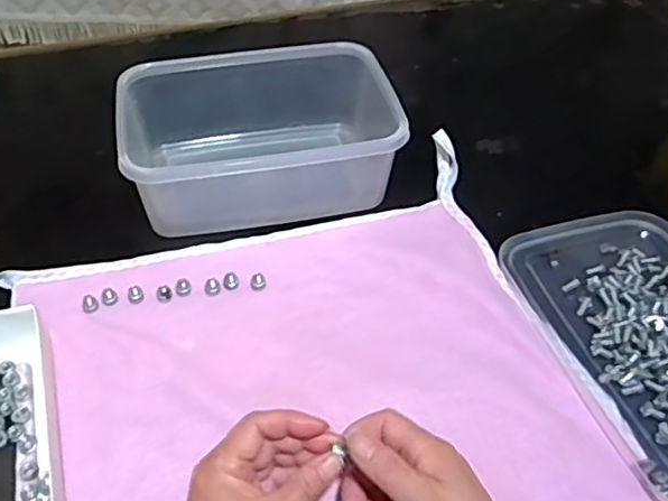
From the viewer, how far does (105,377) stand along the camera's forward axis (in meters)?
0.463

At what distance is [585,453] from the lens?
44.7 cm

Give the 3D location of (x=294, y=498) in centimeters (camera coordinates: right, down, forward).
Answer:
(-2.3, 13.6, 36.1)

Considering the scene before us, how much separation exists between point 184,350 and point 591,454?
0.953 ft

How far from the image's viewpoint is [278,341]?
19.47 inches

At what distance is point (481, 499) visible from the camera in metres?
0.367

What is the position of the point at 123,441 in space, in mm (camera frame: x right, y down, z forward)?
(-143, 129, 434)

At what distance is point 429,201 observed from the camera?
1.976ft

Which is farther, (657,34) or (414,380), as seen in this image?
(657,34)

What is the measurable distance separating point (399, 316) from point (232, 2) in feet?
3.053

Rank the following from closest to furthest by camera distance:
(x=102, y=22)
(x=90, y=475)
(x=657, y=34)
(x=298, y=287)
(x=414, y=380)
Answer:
(x=90, y=475), (x=414, y=380), (x=298, y=287), (x=657, y=34), (x=102, y=22)

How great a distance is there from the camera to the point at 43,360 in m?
0.469

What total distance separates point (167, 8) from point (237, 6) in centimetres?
13.4

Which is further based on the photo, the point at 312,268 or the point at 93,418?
the point at 312,268

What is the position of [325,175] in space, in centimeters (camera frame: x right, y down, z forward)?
(-1.0, -7.1, 60.9)

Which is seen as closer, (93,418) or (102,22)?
(93,418)

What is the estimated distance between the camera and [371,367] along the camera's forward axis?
1.589ft

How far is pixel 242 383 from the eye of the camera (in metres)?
0.469

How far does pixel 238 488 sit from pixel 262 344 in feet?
0.489

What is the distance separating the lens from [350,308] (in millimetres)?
515

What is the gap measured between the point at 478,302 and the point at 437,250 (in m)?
0.059

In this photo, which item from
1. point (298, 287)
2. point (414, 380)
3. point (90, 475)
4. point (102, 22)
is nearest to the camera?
point (90, 475)

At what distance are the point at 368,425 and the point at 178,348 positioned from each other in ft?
0.545
